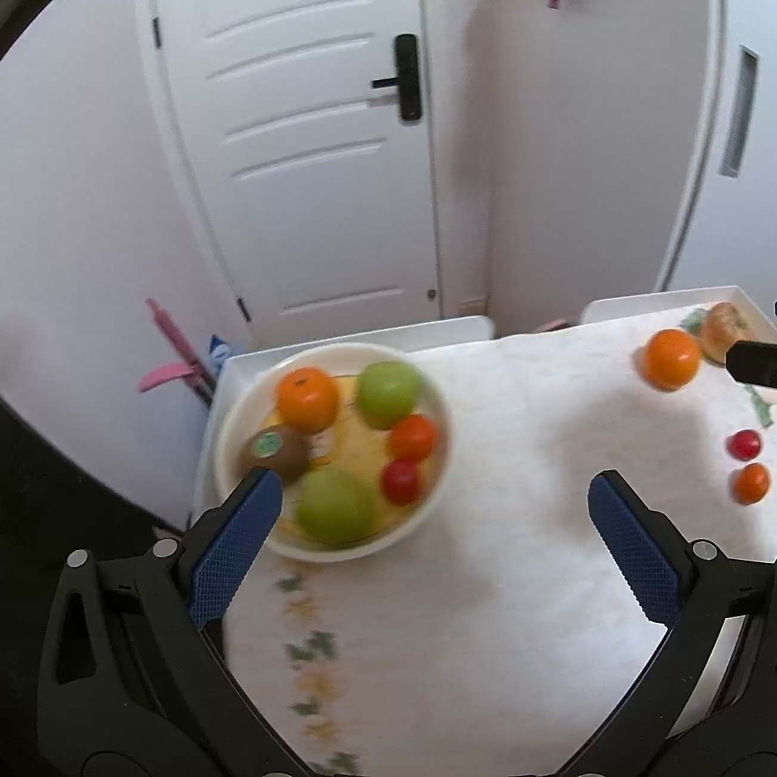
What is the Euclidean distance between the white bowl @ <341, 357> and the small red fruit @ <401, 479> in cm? ~14.0 centimetres.
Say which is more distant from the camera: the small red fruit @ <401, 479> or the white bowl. The white bowl.
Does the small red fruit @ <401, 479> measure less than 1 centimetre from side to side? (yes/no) No.
